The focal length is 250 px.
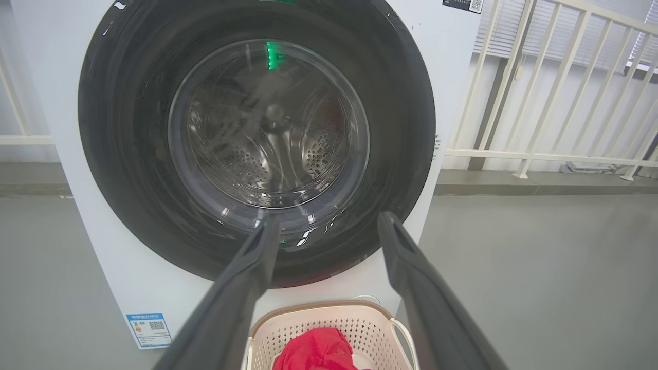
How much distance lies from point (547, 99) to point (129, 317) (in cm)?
221.3

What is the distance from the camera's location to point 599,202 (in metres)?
1.619

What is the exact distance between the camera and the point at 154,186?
0.368 metres

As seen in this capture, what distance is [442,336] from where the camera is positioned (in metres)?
0.056

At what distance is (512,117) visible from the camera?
1.605 m

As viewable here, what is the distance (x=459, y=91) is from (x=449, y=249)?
0.792m

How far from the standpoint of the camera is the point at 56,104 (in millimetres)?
309

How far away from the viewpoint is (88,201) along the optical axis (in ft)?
1.232

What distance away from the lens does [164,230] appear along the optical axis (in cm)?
38.8

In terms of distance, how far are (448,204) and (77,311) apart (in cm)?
159.0

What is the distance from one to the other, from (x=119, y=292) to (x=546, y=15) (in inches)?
83.19

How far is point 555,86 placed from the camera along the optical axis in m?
1.460

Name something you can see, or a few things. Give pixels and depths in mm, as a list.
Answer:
- perforated steel drum [313,154]: 449 mm

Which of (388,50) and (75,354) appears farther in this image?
(75,354)

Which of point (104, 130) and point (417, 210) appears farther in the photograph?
point (417, 210)

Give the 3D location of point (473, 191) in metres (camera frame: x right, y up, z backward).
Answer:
(0.901, 0.054, -1.577)

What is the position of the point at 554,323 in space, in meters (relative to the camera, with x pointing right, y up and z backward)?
(0.680, -0.377, -0.738)

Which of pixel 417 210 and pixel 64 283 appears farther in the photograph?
pixel 64 283
